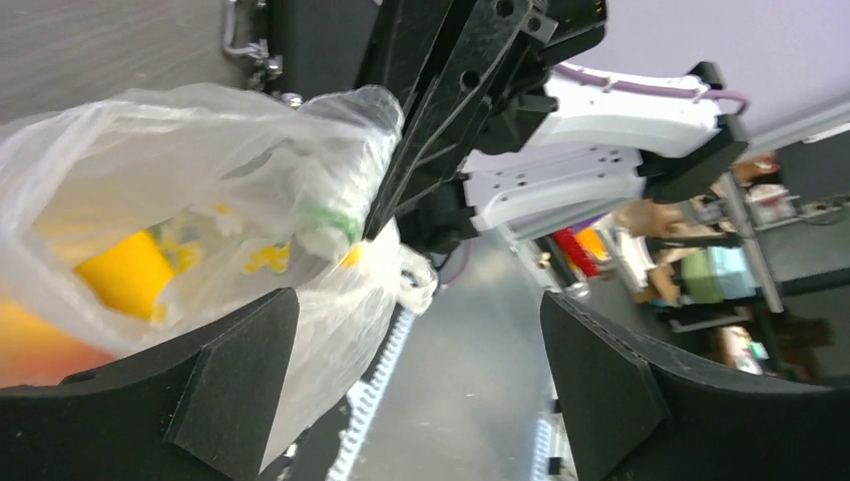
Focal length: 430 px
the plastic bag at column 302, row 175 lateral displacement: left by 4.5 cm
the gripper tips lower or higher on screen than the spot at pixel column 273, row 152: lower
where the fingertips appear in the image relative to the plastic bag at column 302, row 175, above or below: below
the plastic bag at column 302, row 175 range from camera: 16.9 cm
